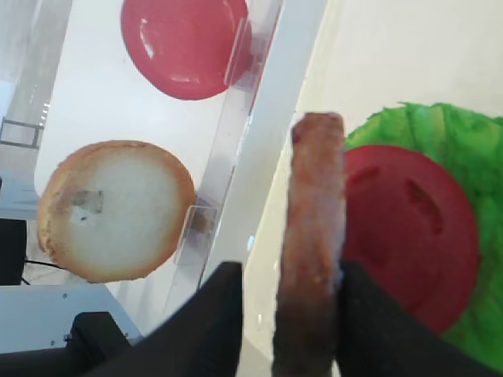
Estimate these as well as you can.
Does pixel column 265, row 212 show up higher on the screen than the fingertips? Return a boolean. True.
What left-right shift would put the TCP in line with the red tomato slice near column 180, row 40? 2.4 inches left.
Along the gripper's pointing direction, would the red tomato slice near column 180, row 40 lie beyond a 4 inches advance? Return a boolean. True
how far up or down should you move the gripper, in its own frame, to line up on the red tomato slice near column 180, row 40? 2.4 inches up.
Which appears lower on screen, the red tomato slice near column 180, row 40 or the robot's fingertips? The robot's fingertips.
